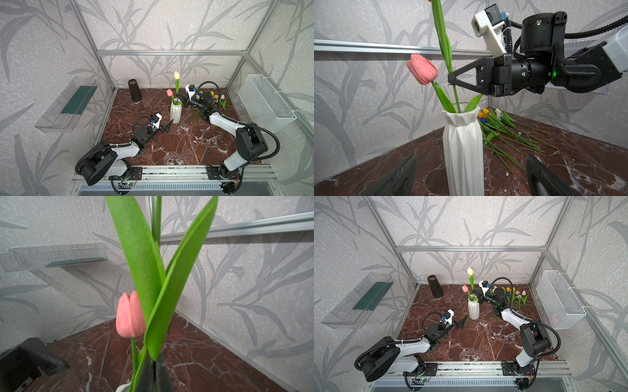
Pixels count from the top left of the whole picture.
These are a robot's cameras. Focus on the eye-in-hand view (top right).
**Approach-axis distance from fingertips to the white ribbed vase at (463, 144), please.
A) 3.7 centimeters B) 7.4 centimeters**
B

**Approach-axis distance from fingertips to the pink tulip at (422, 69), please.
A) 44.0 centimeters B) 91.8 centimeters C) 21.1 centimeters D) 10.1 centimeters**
D

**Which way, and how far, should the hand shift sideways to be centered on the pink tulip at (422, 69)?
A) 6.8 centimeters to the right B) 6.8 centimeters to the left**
B

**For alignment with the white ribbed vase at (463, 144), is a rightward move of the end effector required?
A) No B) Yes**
A

